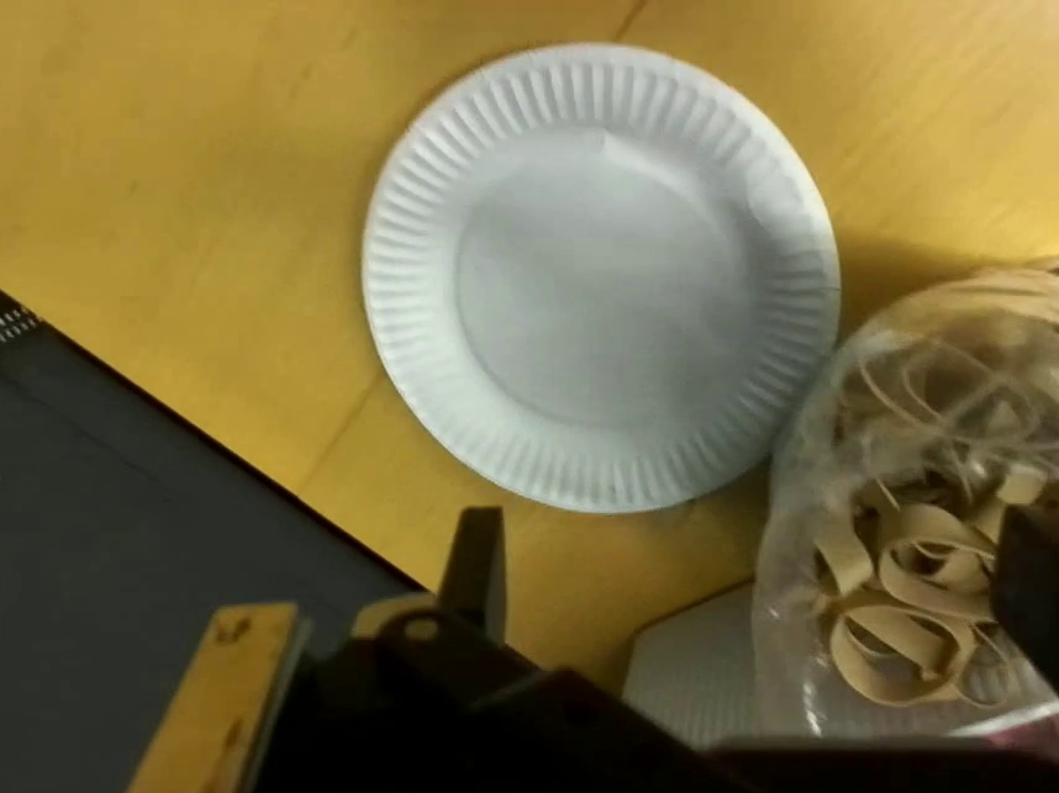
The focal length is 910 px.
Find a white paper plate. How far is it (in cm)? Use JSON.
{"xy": [601, 273], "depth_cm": 43.5}
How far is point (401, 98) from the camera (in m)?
0.41
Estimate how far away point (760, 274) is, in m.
0.42
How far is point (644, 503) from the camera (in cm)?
47.8
